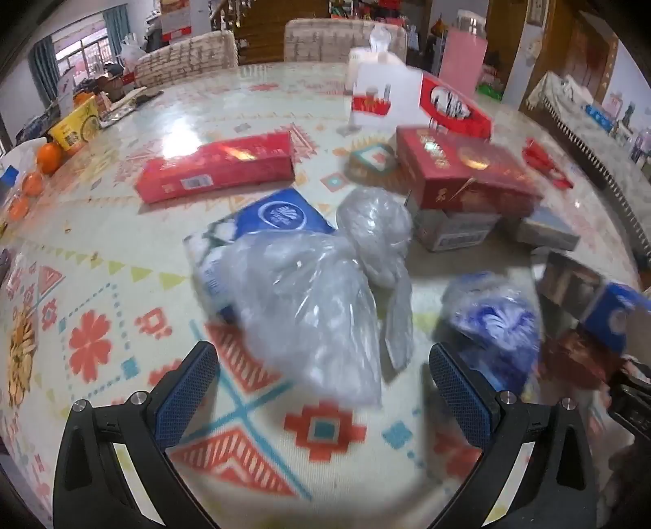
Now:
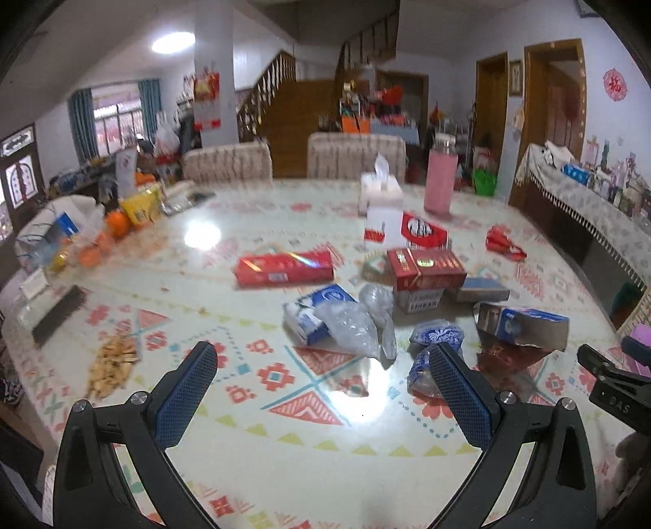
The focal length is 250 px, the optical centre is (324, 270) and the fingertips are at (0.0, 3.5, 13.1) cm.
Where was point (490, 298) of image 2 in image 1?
[553, 243]
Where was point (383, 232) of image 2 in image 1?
[388, 101]
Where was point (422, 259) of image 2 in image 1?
[467, 153]
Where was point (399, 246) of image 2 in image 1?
[421, 125]
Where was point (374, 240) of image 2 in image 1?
[371, 112]
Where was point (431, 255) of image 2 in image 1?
[480, 151]
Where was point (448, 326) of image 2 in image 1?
[515, 299]
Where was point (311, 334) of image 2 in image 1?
[225, 308]
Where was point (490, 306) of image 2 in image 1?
[572, 263]
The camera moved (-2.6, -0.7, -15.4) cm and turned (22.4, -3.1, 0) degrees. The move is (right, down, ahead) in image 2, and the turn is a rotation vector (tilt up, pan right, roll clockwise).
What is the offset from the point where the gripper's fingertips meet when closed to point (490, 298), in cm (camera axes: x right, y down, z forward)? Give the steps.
Same point in image 1: (553, 243)
Lens distortion: too large to triangulate
Depth ≈ 27.7 cm
Right of the camera ≈ 21.9 cm
Down from the camera ≈ 3.7 cm
Offset = (right, down, depth) − fingertips = (21.9, 3.7, 27.7) − (0.0, 3.5, 13.1) = (21.9, 0.2, 14.6) cm
Would the fingertips close on that exact spot? no
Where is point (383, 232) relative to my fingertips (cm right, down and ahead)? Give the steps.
Same point in image 1: (388, 101)
Lens distortion: too large to triangulate
Depth ≈ 33.7 cm
Right of the camera ≈ 8.3 cm
Down from the camera ≈ -5.3 cm
Offset = (right, down, depth) − fingertips = (8.3, -5.3, 33.7) − (0.0, 3.5, 13.1) = (8.3, -8.8, 20.6) cm
Would the fingertips close on that exact spot? no
